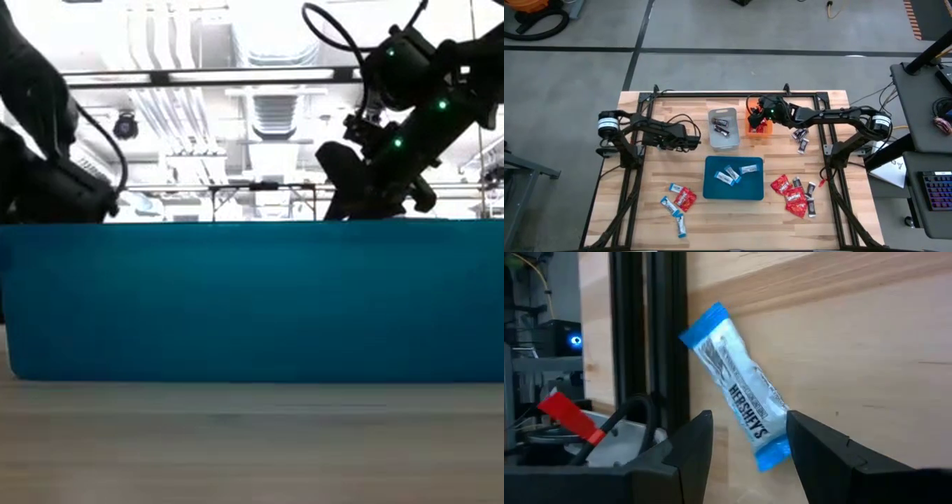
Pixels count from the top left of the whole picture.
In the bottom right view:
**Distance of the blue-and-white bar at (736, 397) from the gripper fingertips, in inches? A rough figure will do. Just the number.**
1

